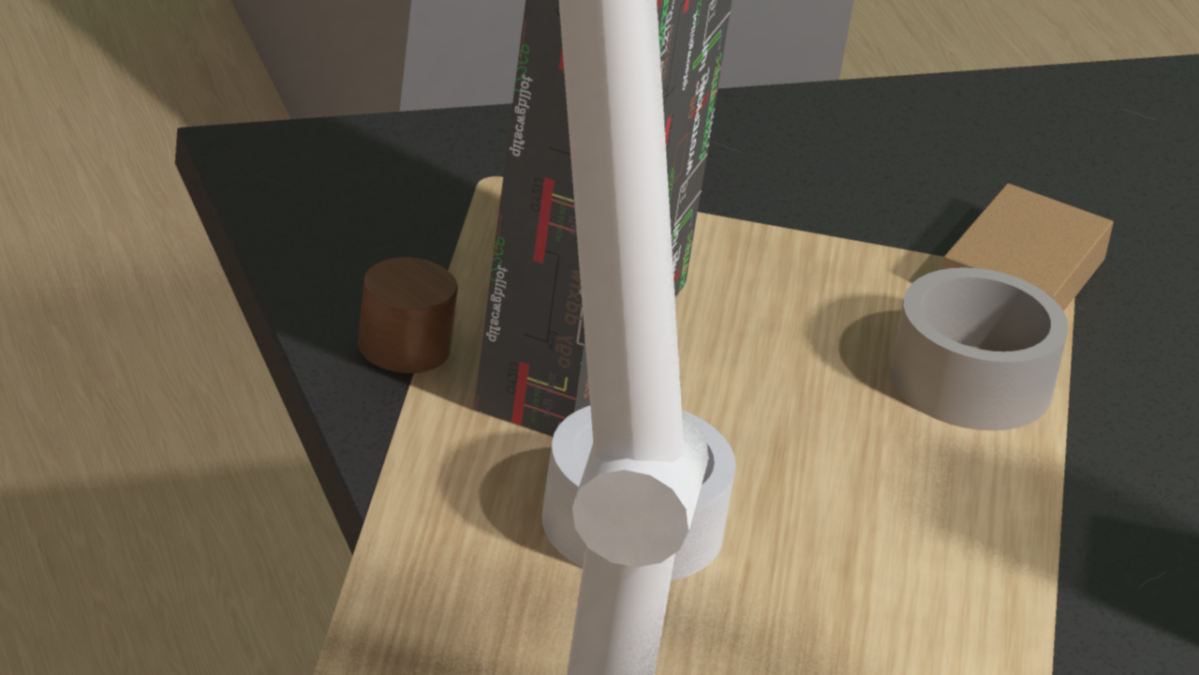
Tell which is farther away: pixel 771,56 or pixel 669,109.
pixel 771,56
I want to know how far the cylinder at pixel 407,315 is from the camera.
6.6 feet
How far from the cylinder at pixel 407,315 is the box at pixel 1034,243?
1.3 feet
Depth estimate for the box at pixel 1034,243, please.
7.2 feet
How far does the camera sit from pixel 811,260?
7.2 feet
